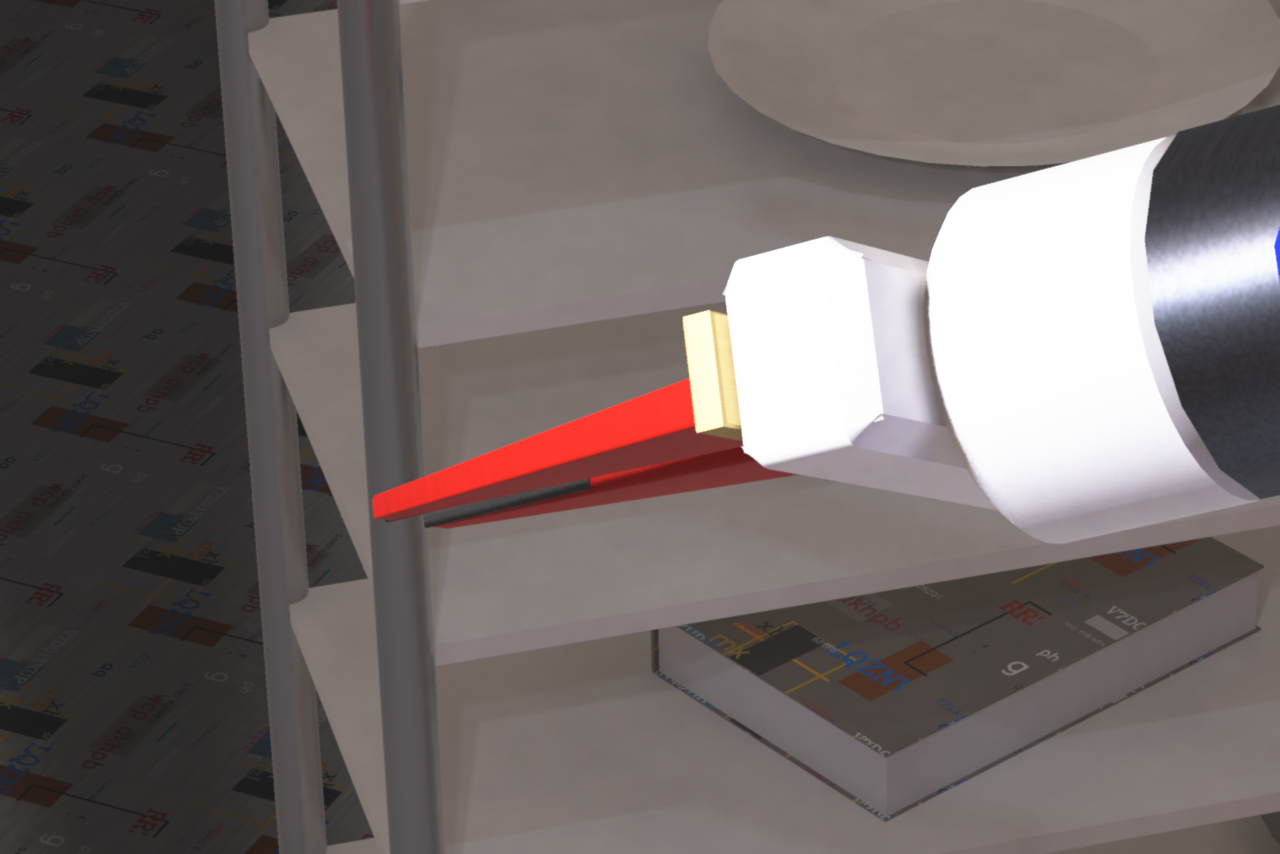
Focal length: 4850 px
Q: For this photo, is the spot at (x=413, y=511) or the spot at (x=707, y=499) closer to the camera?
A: spot at (x=413, y=511)
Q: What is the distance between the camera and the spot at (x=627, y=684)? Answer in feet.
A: 6.5
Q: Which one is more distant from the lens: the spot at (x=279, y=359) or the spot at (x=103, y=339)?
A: spot at (x=103, y=339)
